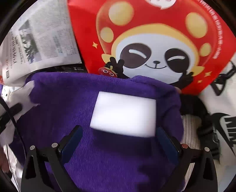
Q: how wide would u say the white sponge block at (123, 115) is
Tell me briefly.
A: Approximately 5.1 cm.
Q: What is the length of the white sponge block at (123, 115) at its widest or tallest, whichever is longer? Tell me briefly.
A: Looks like 8.0 cm.
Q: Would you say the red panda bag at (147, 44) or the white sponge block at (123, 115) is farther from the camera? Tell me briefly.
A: The white sponge block, by depth.
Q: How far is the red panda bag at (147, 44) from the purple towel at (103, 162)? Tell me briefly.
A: Roughly 16.4 cm in a straight line.
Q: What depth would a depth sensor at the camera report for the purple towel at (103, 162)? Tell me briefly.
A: Maybe 10.7 cm.
